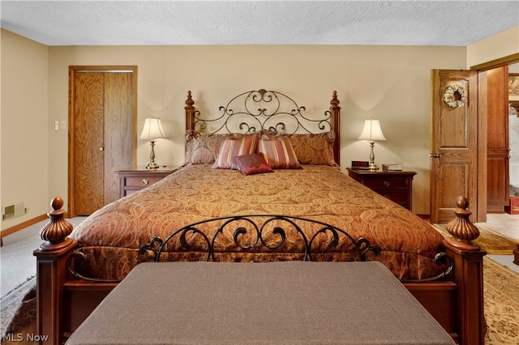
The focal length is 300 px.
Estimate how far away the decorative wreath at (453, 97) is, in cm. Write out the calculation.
Edge pixels: (442, 96), (467, 96)
Actual size ~ 30.2 cm
Size in the image = 467 - 442 = 25 px
Depth = focal length * actual size / size in the image = 300 * 30.2 / 25 = 362.4 cm
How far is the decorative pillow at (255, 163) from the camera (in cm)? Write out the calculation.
Edge pixels: (233, 158), (273, 171)
Actual size ~ 36.8 cm
Size in the image = sqrt((273 - 233)**2 + (171 - 158)**2) = 42 px
Depth = focal length * actual size / size in the image = 300 * 36.8 / 42 = 262.9 cm
